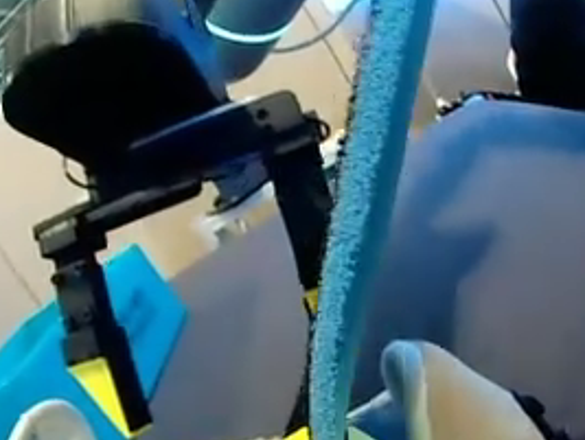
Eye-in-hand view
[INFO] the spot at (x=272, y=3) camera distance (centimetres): 30.5
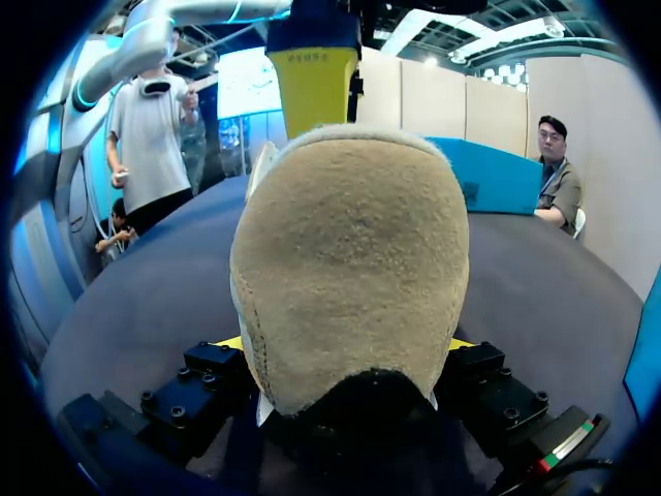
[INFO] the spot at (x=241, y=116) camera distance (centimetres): 141.3
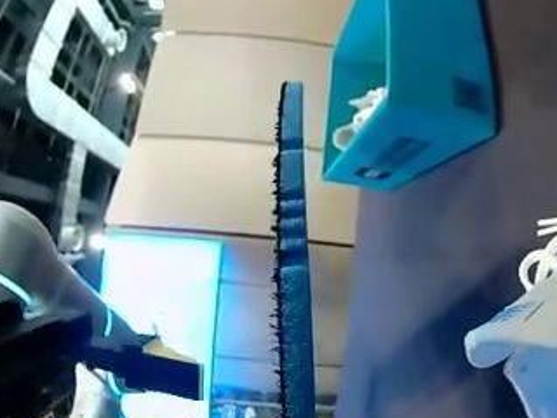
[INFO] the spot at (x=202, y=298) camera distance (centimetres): 180.9
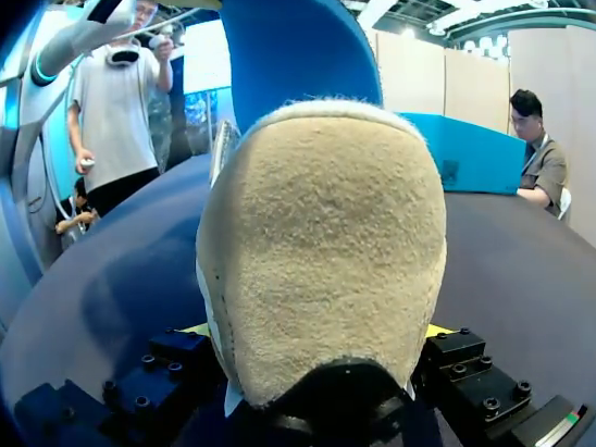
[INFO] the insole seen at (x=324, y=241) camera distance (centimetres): 5.3
